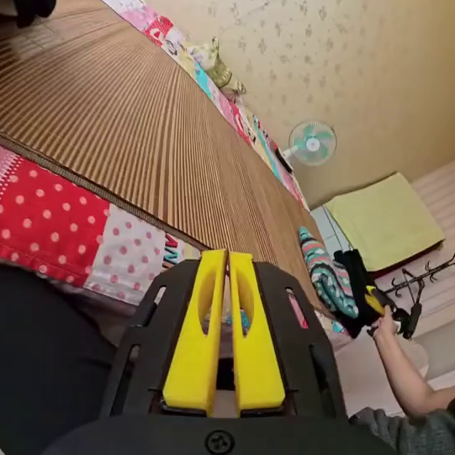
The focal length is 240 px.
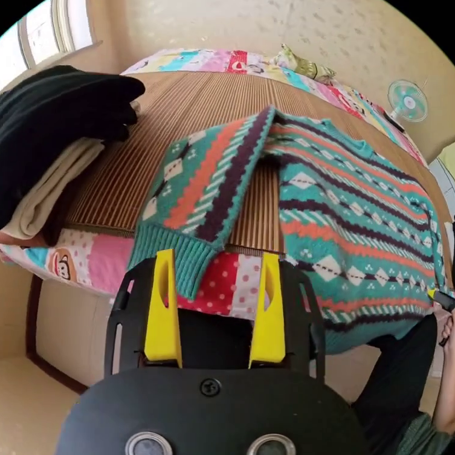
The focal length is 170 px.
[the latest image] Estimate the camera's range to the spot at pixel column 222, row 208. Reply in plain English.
I'd say 0.29 m.
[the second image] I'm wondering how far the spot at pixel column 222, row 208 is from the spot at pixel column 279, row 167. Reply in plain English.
Looks like 0.18 m.
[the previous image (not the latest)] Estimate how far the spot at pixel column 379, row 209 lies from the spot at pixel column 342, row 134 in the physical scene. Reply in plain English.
1.05 m
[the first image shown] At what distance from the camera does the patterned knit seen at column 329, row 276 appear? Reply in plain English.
About 0.96 m.
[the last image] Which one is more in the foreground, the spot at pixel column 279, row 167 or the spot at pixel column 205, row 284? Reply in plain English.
Closer: the spot at pixel column 205, row 284
